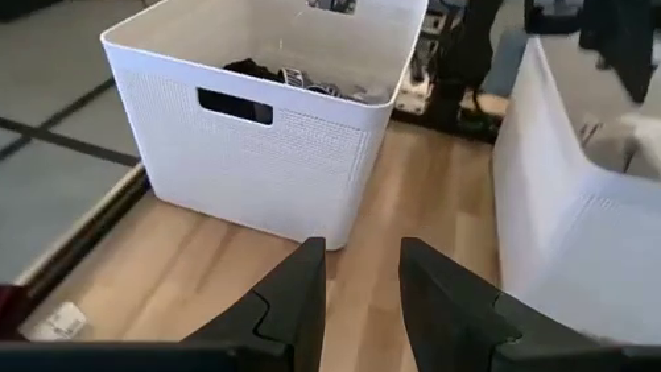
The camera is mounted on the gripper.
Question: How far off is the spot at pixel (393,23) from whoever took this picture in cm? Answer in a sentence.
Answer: I'd estimate 65.5 cm.

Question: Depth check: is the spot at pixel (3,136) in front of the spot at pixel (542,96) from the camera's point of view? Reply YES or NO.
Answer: NO

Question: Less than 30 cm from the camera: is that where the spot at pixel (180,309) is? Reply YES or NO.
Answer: NO

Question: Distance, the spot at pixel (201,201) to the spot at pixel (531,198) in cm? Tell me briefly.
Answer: About 38.1 cm apart.

